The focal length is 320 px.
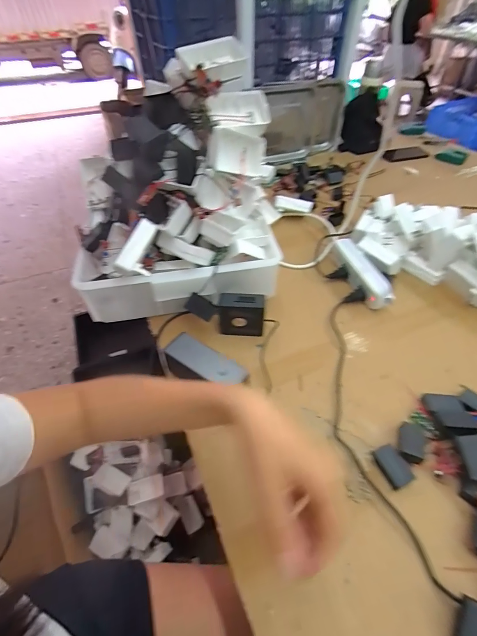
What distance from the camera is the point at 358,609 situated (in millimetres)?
323

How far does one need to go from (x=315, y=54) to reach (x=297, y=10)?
165mm

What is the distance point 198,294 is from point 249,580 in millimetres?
368

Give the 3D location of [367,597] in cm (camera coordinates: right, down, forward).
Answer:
(13.1, 28.5, 32.7)

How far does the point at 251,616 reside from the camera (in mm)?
314

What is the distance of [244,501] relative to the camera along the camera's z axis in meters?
0.371

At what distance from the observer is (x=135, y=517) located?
85.8cm

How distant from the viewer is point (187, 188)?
476mm

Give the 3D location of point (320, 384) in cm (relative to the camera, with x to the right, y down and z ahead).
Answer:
(12.7, 10.3, 49.2)

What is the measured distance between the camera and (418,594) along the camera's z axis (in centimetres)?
32.3

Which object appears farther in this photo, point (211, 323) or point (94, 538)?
point (94, 538)

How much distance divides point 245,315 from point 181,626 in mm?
433

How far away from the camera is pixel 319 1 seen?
92.2cm

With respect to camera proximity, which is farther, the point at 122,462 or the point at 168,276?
the point at 122,462

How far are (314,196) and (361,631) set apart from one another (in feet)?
2.771

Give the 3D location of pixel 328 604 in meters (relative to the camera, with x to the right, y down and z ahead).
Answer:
(0.092, 0.290, 0.325)

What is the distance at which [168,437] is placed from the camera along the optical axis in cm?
96.8

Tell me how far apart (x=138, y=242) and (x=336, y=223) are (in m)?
0.479

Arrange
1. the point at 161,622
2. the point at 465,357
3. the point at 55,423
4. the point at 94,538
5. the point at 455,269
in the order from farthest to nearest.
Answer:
the point at 94,538
the point at 455,269
the point at 465,357
the point at 161,622
the point at 55,423

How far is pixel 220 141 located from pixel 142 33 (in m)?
1.006

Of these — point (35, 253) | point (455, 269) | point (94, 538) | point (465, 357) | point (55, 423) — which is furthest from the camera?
point (35, 253)

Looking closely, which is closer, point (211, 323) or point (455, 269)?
point (211, 323)

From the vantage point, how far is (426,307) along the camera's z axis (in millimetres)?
595
